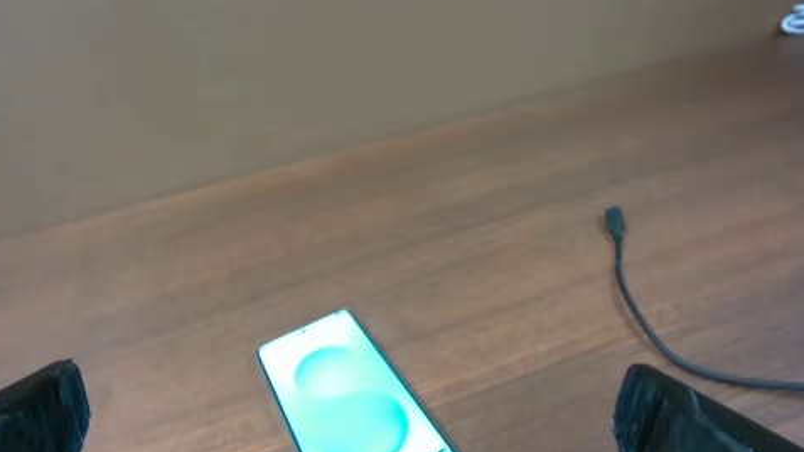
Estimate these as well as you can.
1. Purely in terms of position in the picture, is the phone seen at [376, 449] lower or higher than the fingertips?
Lower.
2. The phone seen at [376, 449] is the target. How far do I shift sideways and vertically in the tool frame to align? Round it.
Right: 1 cm, then down: 17 cm.
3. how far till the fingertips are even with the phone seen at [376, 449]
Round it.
12 cm.
